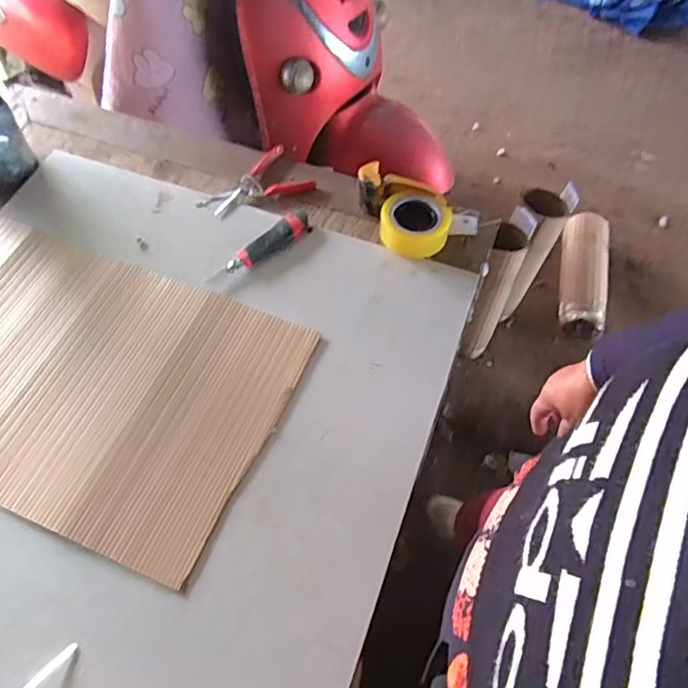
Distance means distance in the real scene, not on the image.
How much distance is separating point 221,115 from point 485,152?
1216 mm

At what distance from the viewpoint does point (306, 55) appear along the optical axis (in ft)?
3.948

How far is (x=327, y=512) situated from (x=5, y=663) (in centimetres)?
41.5

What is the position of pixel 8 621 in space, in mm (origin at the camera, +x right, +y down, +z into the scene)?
(-408, 337, 687)

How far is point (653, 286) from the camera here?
196.0cm

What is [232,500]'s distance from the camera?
0.730 metres

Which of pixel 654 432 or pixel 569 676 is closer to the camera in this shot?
pixel 569 676

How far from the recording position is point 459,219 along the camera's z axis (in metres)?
1.010

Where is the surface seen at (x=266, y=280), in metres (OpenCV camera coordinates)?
(-0.126, -0.103, 0.914)

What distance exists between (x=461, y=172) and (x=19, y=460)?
1793 millimetres

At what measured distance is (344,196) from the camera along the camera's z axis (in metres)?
1.041

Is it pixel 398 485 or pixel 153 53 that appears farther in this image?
pixel 153 53

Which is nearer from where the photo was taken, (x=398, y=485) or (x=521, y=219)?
(x=398, y=485)

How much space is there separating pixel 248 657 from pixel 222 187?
779 millimetres

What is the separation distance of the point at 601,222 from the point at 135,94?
147.4cm

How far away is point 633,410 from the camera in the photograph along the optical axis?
0.852 feet

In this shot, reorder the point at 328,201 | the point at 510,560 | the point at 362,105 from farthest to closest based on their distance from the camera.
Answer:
the point at 362,105 > the point at 328,201 > the point at 510,560

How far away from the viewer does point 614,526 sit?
23.2 cm

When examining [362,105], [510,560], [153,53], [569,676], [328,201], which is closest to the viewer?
[569,676]

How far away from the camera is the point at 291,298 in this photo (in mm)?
902

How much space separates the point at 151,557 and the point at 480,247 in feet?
2.286

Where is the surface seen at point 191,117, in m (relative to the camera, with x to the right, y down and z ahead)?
(-0.341, -0.507, 1.267)

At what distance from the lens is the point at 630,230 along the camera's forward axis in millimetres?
2065
